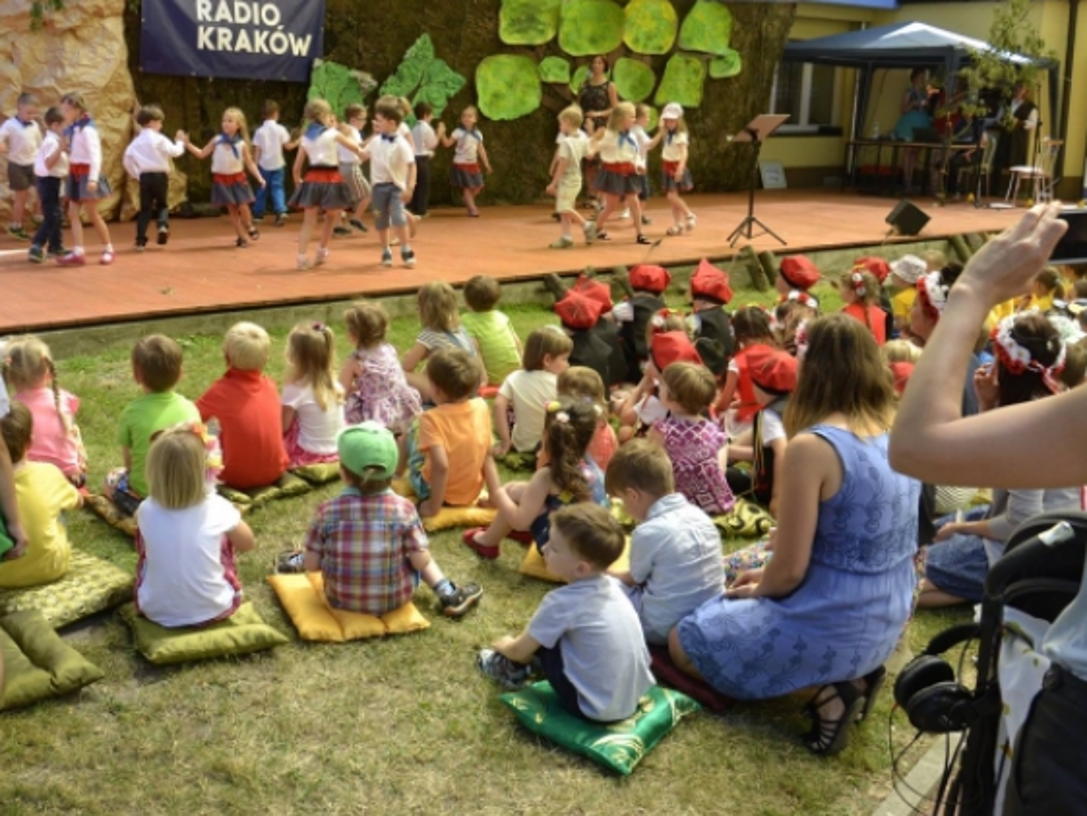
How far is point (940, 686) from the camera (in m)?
2.117
